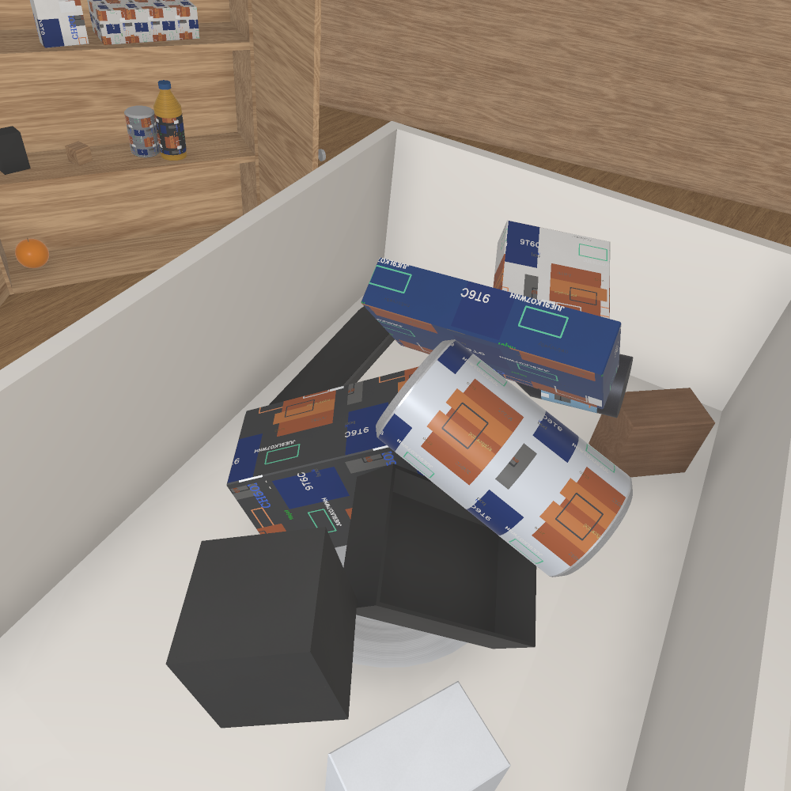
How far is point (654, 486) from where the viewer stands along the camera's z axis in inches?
22.31

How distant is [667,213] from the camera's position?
564 millimetres

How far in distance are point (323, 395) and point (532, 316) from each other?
0.145m

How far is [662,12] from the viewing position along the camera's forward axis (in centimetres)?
232.9

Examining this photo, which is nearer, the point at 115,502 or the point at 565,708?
the point at 565,708

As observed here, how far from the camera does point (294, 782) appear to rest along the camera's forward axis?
38.0cm

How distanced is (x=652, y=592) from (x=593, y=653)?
7.3 cm

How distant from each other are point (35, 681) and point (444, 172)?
1.704 feet

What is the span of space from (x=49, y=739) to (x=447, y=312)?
1.139ft

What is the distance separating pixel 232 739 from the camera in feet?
1.289

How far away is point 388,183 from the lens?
0.666 m

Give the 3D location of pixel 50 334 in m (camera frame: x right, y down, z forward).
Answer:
(-0.872, -0.155, 1.701)

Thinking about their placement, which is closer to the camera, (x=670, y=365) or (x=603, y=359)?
(x=603, y=359)

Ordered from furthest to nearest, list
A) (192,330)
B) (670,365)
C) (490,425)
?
(670,365) > (192,330) > (490,425)

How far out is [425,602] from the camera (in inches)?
15.29

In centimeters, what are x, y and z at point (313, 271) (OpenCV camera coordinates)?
(-7.3, -11.0, 59.9)

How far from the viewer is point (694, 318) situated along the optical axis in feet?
1.979

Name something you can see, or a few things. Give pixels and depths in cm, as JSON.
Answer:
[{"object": "block", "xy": [653, 432], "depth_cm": 53.0}]
